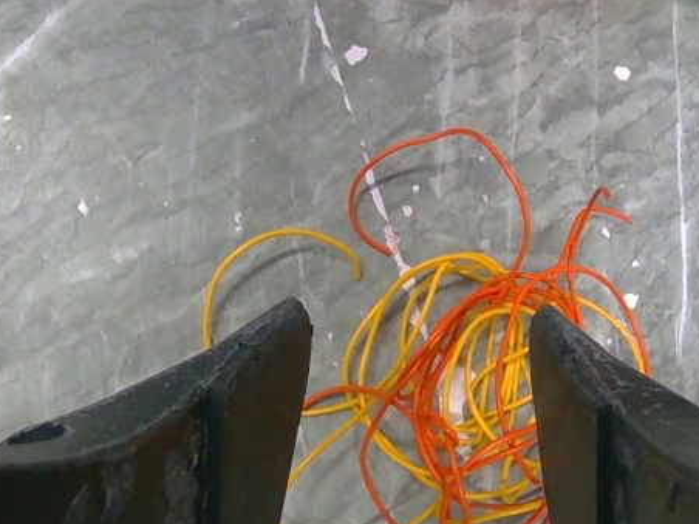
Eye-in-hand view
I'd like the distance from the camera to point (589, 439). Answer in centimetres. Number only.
8.6
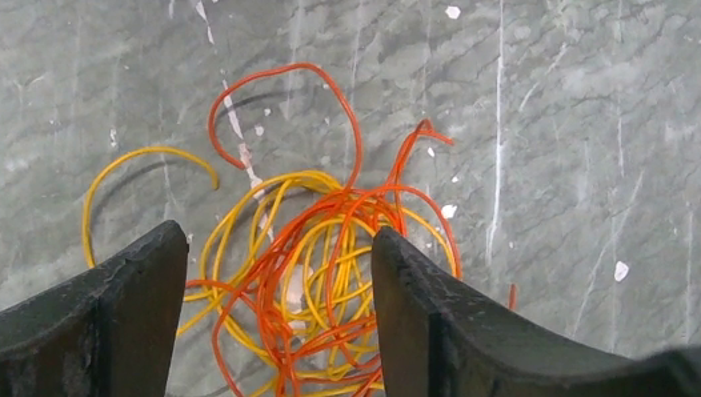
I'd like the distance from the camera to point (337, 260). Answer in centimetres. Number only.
24.4
